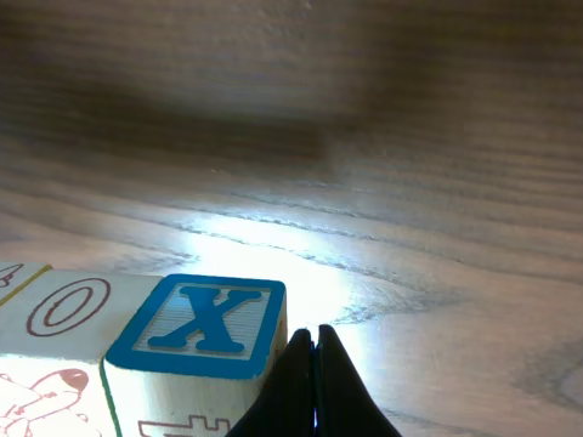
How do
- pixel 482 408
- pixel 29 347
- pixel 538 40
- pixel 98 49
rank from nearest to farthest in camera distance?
pixel 29 347 < pixel 538 40 < pixel 98 49 < pixel 482 408

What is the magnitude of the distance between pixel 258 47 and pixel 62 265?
0.421 ft

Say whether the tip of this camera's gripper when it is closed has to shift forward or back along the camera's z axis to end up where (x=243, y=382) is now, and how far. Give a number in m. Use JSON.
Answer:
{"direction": "back", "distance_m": 0.019}

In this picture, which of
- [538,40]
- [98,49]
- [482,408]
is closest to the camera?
[538,40]

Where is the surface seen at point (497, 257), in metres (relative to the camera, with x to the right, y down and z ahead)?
(0.081, 0.015, 0.151)

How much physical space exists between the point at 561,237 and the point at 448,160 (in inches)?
2.08

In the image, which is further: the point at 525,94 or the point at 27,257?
the point at 27,257

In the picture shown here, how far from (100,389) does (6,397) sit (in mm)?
27

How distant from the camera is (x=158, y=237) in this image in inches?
6.63

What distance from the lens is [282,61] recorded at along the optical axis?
14.1 centimetres

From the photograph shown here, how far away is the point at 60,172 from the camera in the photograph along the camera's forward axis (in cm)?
16.6

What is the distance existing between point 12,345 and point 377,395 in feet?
0.466

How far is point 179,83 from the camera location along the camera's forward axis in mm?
149

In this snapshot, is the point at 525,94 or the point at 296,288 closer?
the point at 525,94

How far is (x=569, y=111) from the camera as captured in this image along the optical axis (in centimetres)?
13.3

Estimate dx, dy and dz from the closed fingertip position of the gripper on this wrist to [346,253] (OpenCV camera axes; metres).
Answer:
(0.019, -0.021, 0.064)

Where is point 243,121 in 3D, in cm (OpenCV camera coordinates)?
(-1.8, -3.7, 15.0)

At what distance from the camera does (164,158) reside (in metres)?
0.158

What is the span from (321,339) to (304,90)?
0.307 ft

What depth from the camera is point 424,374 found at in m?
0.169

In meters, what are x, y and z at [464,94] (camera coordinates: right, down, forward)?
(0.061, -0.044, 0.136)

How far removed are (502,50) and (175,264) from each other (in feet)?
0.490

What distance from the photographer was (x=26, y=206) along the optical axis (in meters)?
0.173

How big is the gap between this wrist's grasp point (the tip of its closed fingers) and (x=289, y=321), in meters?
0.077

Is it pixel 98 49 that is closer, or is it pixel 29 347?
pixel 29 347

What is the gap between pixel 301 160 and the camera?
0.494ft

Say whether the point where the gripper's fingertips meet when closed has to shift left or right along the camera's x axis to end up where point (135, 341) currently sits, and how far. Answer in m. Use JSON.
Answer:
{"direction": "left", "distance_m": 0.037}
